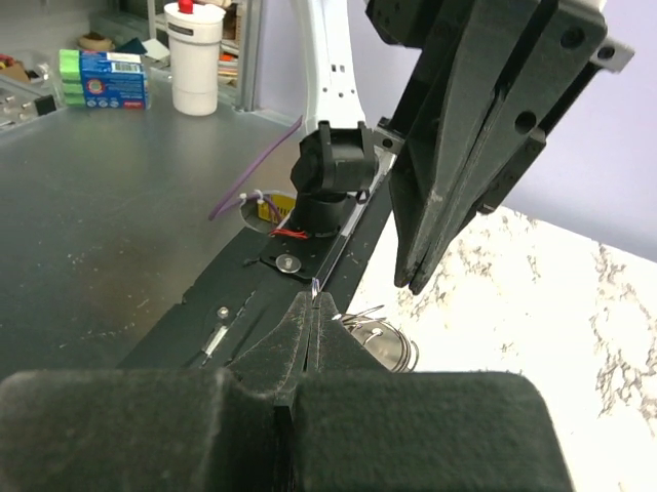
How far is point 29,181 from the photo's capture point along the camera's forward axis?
0.499 meters

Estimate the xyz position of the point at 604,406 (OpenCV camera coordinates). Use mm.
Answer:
(293, 170, 428)

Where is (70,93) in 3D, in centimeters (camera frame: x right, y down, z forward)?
(-41.1, -24.4, 62.8)

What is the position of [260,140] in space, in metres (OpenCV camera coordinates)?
(-0.122, -0.185, 0.695)

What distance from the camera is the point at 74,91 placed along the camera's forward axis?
2.057 feet

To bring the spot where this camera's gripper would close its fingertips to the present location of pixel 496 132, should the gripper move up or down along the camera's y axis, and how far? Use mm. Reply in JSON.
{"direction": "up", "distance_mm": 66}

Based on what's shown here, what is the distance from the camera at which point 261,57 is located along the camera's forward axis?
722 mm

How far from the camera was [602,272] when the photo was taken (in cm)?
61.7

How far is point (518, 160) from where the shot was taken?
19.8cm

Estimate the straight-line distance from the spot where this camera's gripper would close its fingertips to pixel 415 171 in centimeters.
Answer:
8.2

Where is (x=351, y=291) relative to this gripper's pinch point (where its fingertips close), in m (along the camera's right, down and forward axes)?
(0.030, 0.032, 0.332)

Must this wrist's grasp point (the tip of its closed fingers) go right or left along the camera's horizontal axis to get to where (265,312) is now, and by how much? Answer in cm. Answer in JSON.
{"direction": "left", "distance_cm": 6.4}

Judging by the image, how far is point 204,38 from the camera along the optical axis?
2.041ft

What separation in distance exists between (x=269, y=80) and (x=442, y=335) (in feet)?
1.830

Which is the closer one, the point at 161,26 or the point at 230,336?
the point at 230,336

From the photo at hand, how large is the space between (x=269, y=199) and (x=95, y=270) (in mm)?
240

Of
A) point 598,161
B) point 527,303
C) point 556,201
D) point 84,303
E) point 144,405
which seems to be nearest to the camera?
point 144,405

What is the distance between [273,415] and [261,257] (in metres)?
0.437

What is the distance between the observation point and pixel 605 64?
16.3cm

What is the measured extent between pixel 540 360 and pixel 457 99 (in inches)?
15.80

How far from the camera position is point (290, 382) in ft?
0.233

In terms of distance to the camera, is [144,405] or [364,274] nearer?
[144,405]

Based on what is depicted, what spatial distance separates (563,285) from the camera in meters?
0.572

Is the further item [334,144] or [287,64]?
[287,64]

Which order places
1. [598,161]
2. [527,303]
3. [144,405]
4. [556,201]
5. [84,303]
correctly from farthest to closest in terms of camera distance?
[556,201]
[598,161]
[527,303]
[84,303]
[144,405]

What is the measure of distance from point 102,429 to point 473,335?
1.574 feet
